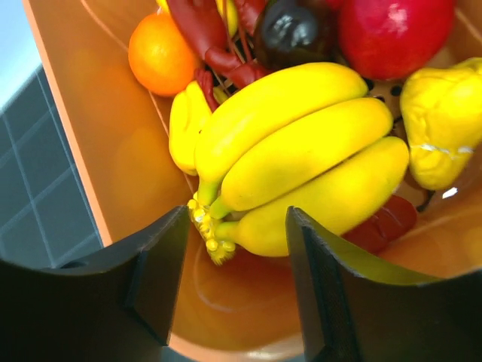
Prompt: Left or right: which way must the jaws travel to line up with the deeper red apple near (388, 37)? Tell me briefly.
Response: Right, I think.

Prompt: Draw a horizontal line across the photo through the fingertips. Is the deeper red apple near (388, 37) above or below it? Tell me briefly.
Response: In the photo, the deeper red apple near (388, 37) is above the fingertips.

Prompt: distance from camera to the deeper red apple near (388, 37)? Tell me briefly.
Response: 19.4 cm.

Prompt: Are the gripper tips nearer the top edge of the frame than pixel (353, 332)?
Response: Yes.

